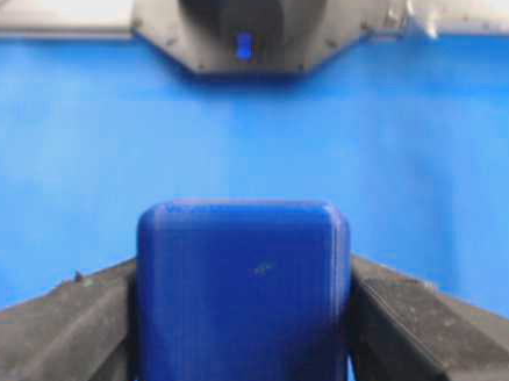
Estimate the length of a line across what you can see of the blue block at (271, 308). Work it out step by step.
Real size ≈ 4.0 cm
Opposite edges: (136, 308), (345, 308)
Size in pixels = 345 - 136 = 209 px
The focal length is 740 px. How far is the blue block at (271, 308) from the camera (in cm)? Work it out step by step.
Depth = focal length · real size / size in pixels = 740 · 4.0 / 209 = 14.2 cm
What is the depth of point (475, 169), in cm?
53.9
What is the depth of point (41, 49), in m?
0.61
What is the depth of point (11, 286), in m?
0.48
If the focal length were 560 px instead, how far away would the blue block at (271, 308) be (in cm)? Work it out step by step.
Depth = focal length · real size / size in pixels = 560 · 4.0 / 209 = 10.7 cm
